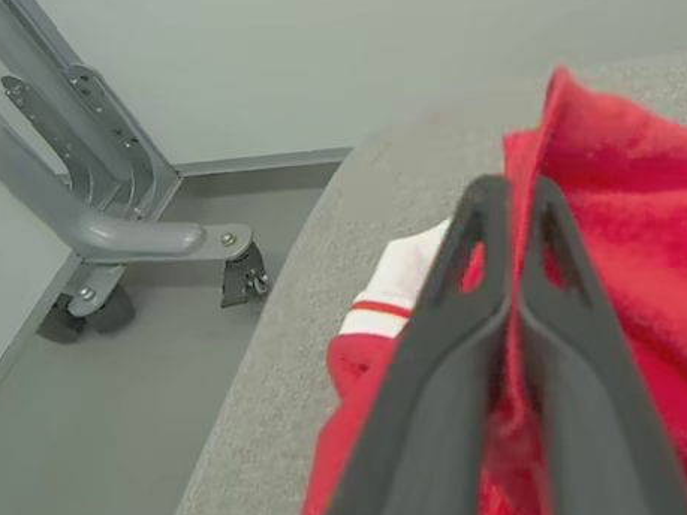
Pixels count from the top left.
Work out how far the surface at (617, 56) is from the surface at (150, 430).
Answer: 60.1 cm or so.
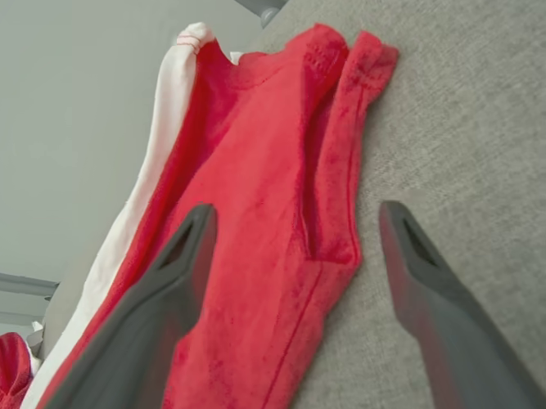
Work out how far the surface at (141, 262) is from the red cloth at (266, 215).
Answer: 10.1 cm or so.
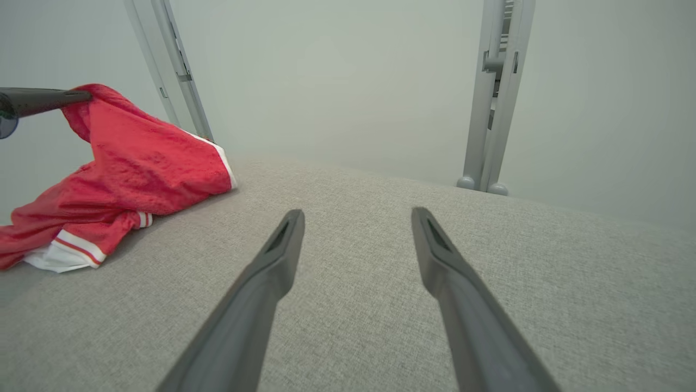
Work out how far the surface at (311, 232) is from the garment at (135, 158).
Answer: 21.8 cm or so.
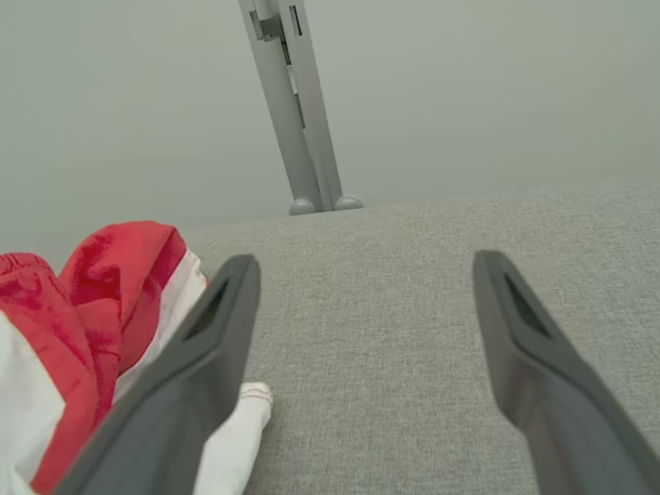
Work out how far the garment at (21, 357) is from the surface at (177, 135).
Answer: 59.0 cm or so.
